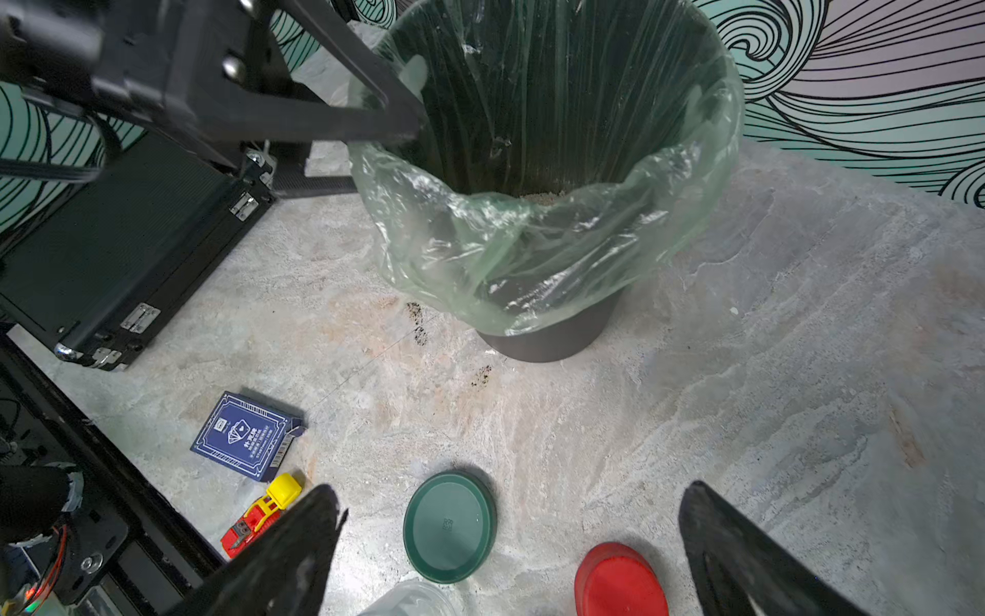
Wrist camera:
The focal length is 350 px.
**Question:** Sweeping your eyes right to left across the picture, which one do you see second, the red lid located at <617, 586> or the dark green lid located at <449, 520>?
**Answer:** the dark green lid

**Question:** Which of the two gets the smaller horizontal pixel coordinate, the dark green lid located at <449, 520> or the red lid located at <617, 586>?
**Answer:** the dark green lid

